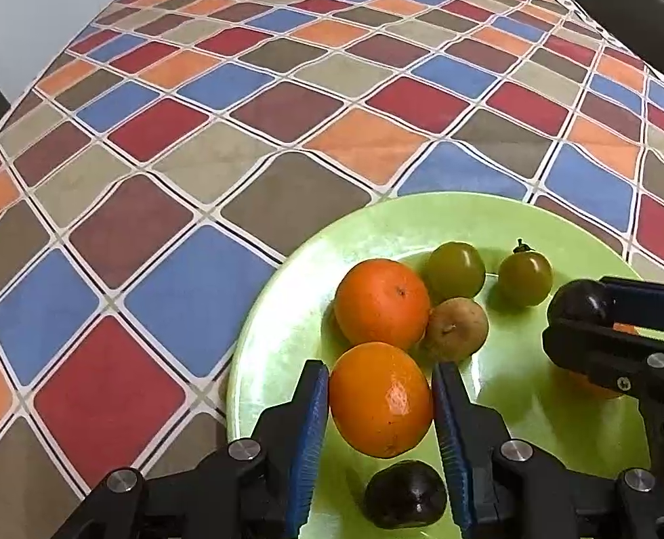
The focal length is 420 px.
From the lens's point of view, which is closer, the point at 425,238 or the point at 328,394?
the point at 328,394

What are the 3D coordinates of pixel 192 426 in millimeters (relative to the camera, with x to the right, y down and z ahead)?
(-62, 68, 165)

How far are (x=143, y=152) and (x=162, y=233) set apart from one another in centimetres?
9.1

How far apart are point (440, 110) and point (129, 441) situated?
308mm

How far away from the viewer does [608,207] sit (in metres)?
0.246

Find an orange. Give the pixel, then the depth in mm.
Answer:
(381, 399), 105 mm

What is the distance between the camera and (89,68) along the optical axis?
0.389 metres

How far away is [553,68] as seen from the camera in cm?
38.3

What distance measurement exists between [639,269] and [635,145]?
169 millimetres

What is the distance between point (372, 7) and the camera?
0.471 meters

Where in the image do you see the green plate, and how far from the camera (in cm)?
(277, 349), 16.8 cm

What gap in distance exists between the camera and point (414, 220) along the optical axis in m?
0.210

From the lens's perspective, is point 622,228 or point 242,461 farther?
point 622,228

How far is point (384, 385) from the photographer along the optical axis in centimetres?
10.7

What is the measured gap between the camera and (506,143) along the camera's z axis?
0.935 feet

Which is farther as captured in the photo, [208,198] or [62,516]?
[208,198]

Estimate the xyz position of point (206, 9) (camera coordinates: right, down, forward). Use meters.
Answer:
(-0.183, -0.356, 0.479)

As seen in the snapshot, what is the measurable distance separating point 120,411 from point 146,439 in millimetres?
20

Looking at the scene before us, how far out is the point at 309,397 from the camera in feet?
0.321
